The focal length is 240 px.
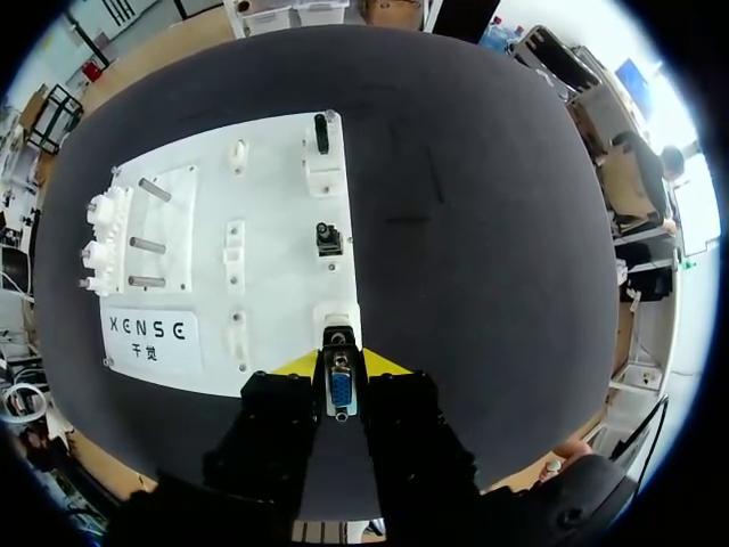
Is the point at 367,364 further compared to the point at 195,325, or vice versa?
the point at 195,325

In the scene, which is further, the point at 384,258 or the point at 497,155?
the point at 497,155

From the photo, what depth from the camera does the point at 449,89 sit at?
0.728 ft

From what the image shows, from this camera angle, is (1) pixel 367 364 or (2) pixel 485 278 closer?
(1) pixel 367 364

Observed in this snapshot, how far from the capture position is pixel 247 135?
0.19 metres

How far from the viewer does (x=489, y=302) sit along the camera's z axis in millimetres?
196

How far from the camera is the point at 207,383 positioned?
165 millimetres

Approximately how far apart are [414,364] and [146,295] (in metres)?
0.25

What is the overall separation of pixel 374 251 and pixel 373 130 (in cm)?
12.0

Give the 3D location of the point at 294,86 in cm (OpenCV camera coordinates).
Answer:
(-6.3, -20.1, 20.9)

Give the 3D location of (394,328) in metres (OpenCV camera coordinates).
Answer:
(0.035, 0.051, 0.189)

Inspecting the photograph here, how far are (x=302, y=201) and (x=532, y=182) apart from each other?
261 millimetres

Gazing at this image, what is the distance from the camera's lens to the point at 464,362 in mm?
189

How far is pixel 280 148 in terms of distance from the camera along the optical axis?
19.0cm

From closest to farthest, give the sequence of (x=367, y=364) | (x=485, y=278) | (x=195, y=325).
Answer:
1. (x=367, y=364)
2. (x=195, y=325)
3. (x=485, y=278)

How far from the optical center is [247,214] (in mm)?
182

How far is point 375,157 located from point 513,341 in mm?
224

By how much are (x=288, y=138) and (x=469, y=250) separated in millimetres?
193

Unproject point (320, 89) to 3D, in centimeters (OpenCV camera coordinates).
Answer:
(-3.3, -19.2, 21.0)

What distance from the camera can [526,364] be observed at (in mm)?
193

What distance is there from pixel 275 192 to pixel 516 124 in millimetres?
315

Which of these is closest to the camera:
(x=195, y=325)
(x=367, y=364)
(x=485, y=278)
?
(x=367, y=364)

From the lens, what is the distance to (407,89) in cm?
21.7
